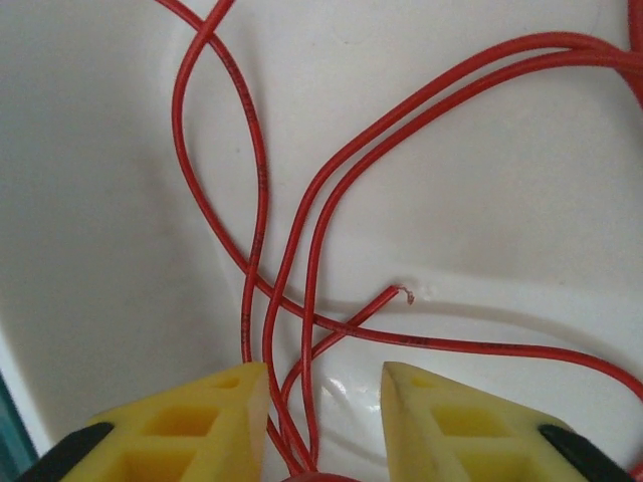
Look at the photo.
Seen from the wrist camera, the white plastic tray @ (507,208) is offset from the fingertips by 48mm to the right.
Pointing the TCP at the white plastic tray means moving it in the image up.
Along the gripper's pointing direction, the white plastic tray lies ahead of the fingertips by 27mm.
